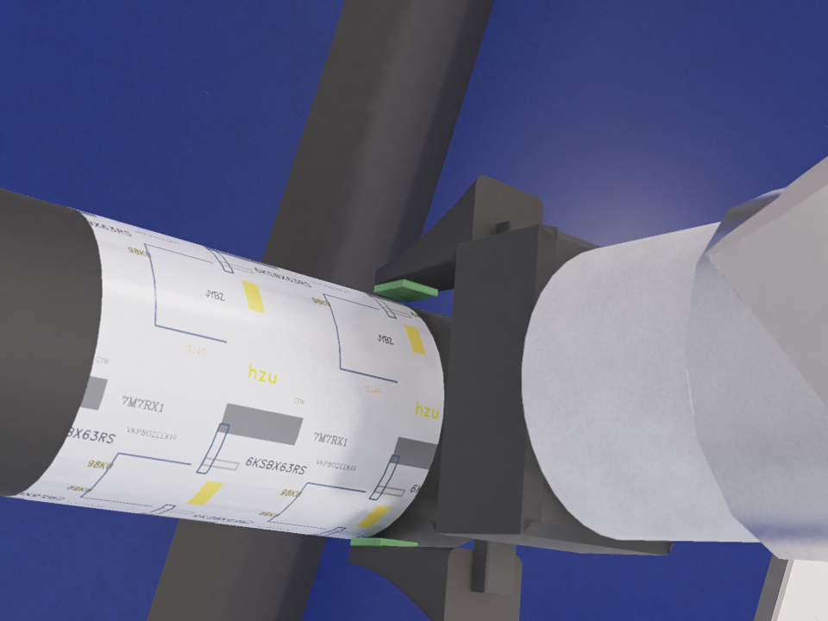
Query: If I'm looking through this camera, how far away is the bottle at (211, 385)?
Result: 30.4 cm
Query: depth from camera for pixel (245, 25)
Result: 152.6 cm
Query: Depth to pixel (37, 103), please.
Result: 151.8 cm
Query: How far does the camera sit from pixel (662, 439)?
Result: 25.2 cm
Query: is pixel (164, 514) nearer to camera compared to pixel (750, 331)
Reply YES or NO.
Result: NO
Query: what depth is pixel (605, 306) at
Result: 26.8 cm
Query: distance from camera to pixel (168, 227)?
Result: 150.8 cm
